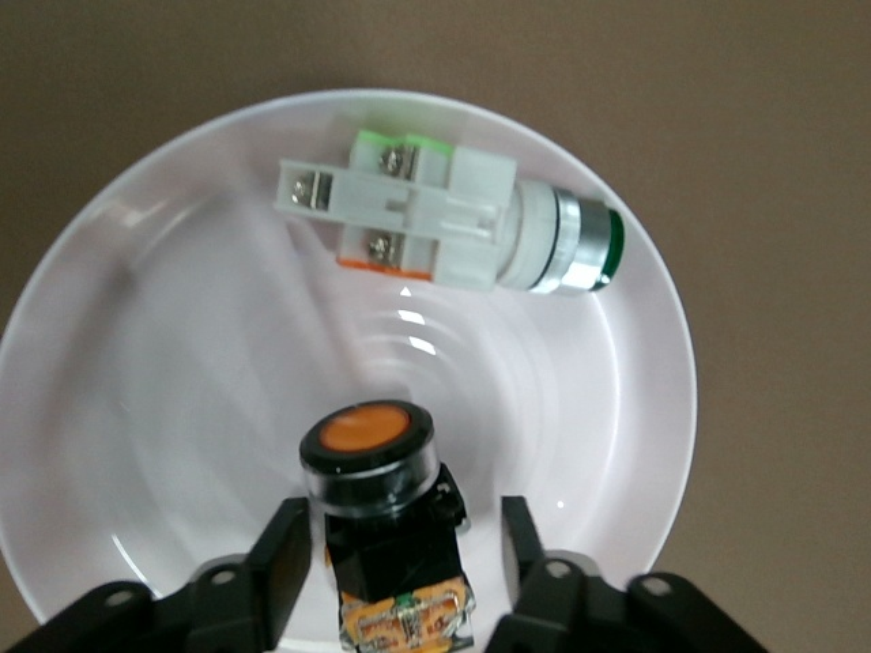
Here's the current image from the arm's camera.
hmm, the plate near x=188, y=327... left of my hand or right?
left
